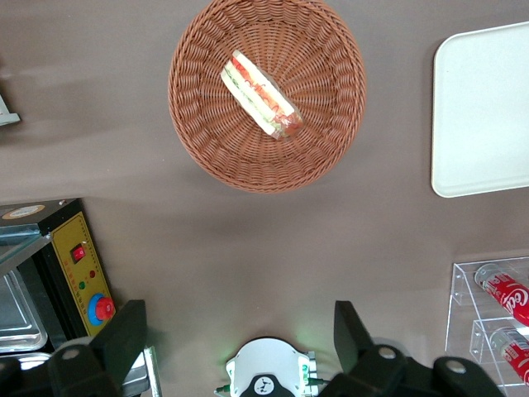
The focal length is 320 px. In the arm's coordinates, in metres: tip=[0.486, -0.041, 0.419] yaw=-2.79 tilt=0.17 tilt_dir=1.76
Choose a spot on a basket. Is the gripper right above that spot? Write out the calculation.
Basket: at (199, 124)
Spot straight below the gripper: (264, 155)
Gap right in the picture: about -0.106 m
Gap up in the picture: about 0.055 m
Picture right, in the arm's axes = (cos(yaw), sin(yaw)) = (cos(-2.79), sin(-2.79)) = (-0.939, -0.344)
Picture up, in the arm's axes = (-sin(yaw), cos(yaw)) = (0.344, -0.939)
Move = gap right * picture right + gap up * picture up = -0.106 * (-0.939, -0.344) + 0.055 * (0.344, -0.939) = (0.118, -0.015) m
Goal = tip + move = (0.486, -0.041) + (0.118, -0.015) = (0.604, -0.056) m
Length of the move = sqrt(0.118^2 + (-0.015)^2) = 0.119 m
Lined up (within 0.02 m)? 0.119 >= 0.02, so no
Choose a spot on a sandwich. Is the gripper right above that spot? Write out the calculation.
Sandwich: at (260, 94)
Spot straight below the gripper: (264, 155)
Gap right in the picture: about -0.003 m
Gap up in the picture: about 0.100 m
Picture right, in the arm's axes = (cos(yaw), sin(yaw)) = (cos(-2.79), sin(-2.79)) = (-0.939, -0.344)
Picture up, in the arm's axes = (-sin(yaw), cos(yaw)) = (0.344, -0.939)
Move = gap right * picture right + gap up * picture up = -0.003 * (-0.939, -0.344) + 0.100 * (0.344, -0.939) = (0.037, -0.093) m
Goal = tip + move = (0.486, -0.041) + (0.037, -0.093) = (0.523, -0.134) m
Length of the move = sqrt(0.037^2 + (-0.093)^2) = 0.100 m
Lined up (within 0.02 m)? 0.100 >= 0.02, so no
